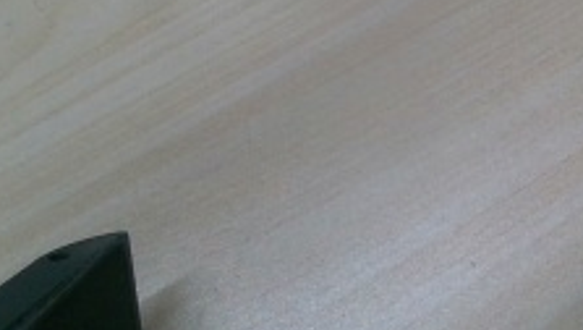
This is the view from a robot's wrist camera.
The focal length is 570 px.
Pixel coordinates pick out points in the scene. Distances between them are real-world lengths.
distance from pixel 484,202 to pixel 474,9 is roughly fifty-three millimetres
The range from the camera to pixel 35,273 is seventy-six millimetres.
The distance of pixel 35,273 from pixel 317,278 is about forty-nine millimetres.
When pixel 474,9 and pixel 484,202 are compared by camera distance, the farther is pixel 474,9.
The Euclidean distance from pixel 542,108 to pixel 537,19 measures twenty-six millimetres.
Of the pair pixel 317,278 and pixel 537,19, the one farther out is pixel 537,19.
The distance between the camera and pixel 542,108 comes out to one hundred twenty-one millimetres.
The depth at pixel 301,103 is one hundred twenty-eight millimetres.
